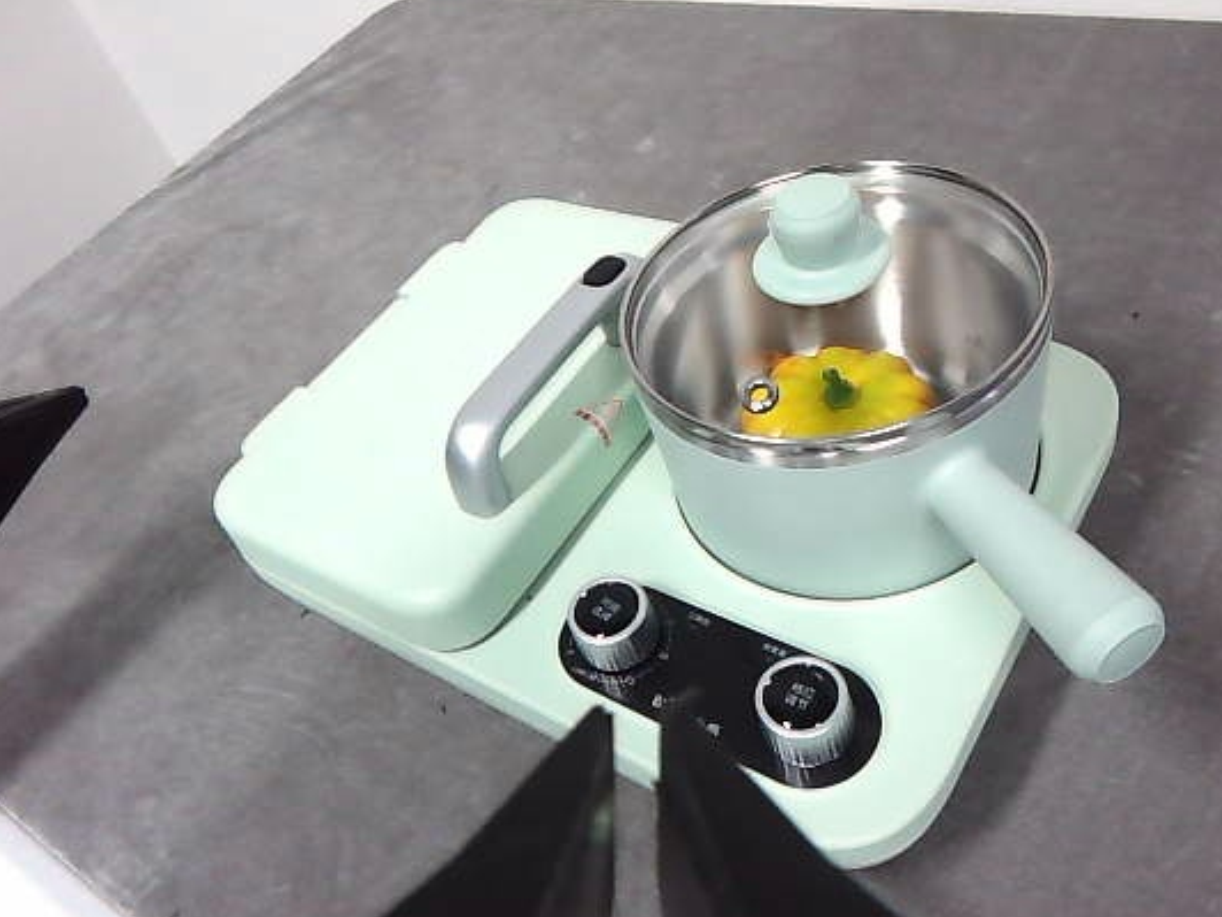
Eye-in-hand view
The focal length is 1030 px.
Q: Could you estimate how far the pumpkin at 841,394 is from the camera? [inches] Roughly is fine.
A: 16in
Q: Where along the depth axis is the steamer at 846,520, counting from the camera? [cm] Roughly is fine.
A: 37cm
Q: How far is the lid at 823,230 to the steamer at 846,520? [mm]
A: 101mm
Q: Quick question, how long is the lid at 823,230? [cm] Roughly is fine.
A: 15cm
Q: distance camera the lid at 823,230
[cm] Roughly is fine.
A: 36cm
